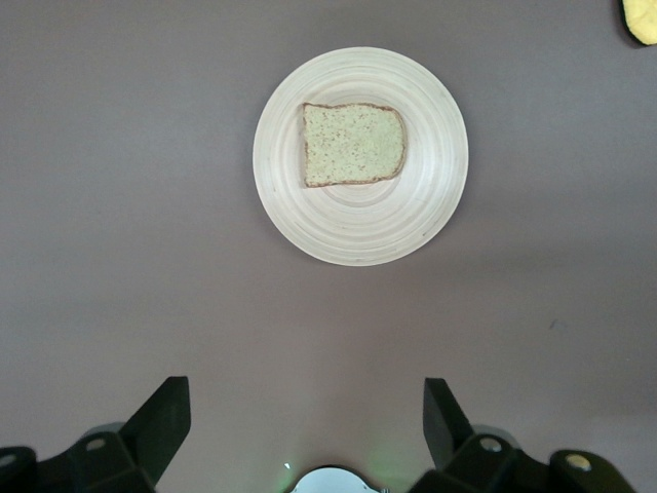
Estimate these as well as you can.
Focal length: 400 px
**Give me the fingertip distance to the plate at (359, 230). Give it in mm.**
About 445 millimetres.

